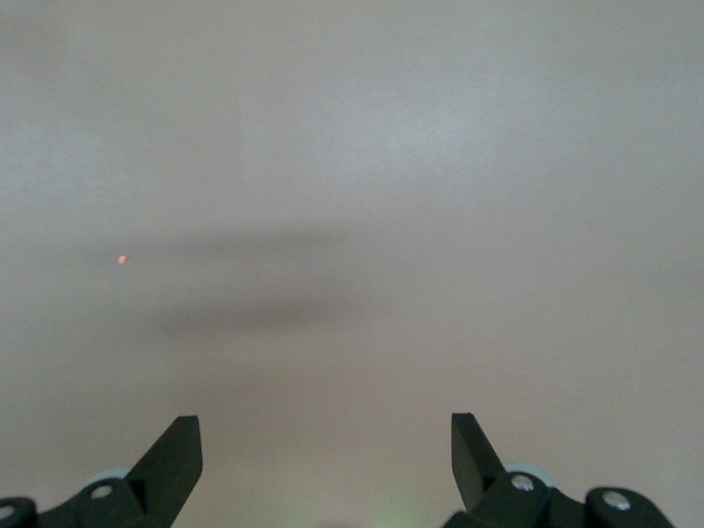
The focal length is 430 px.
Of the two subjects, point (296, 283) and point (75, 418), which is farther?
point (75, 418)

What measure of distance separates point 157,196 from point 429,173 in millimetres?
370

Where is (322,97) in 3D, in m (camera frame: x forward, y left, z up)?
(0.551, 0.042, 0.219)

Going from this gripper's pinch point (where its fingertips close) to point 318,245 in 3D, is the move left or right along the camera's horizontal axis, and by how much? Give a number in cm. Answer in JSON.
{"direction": "left", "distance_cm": 3.9}

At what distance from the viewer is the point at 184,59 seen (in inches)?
21.33

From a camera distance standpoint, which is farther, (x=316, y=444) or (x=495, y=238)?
(x=316, y=444)

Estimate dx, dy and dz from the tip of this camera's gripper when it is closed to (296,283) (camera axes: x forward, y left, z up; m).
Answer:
(0.437, 0.071, 0.035)

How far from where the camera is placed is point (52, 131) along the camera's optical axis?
0.559 m

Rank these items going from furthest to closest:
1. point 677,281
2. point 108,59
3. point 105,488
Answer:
1. point 677,281
2. point 108,59
3. point 105,488

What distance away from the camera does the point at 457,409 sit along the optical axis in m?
0.640

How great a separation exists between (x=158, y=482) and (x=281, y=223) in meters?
0.478

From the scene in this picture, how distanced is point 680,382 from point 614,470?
0.557ft

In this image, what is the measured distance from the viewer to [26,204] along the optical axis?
579 mm

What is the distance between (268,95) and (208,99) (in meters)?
0.079

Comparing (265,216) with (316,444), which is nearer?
(265,216)

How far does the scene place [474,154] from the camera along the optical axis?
566mm

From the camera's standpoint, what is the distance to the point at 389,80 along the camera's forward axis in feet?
1.796

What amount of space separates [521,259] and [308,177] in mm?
316

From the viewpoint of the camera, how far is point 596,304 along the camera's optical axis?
60.8cm

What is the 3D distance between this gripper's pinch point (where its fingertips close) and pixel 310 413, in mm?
506

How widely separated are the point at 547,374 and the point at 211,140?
58.2 cm

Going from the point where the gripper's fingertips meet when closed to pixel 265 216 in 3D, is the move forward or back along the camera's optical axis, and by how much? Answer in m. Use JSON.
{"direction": "forward", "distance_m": 0.419}

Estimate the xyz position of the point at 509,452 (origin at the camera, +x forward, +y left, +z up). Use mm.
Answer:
(655, -240, -290)

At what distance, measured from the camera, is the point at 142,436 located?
2.123ft

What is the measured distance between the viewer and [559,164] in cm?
56.8

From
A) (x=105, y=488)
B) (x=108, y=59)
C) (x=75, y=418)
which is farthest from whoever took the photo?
(x=75, y=418)

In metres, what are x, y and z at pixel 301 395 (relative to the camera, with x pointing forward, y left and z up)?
(0.634, 0.079, -0.194)
